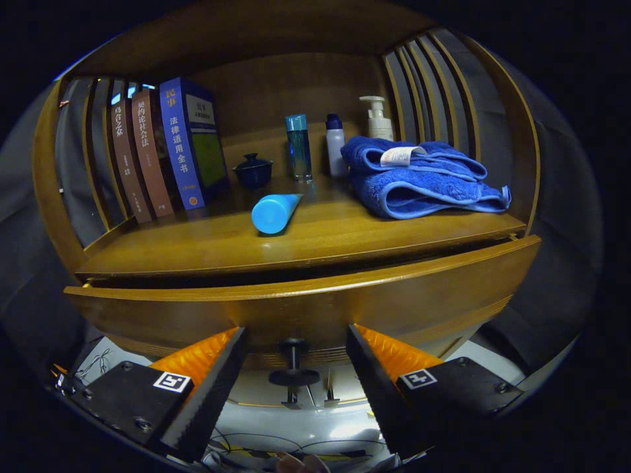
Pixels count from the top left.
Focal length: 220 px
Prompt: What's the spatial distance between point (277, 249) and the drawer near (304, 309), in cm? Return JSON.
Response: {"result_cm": 6.5}

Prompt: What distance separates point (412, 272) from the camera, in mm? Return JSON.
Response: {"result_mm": 114}

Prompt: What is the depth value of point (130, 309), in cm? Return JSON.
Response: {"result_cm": 10.6}

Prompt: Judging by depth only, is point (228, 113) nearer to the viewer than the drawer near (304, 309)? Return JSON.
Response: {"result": false}

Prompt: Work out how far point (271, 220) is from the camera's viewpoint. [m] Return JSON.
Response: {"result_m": 0.178}

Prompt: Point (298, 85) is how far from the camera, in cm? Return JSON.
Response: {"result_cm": 35.8}

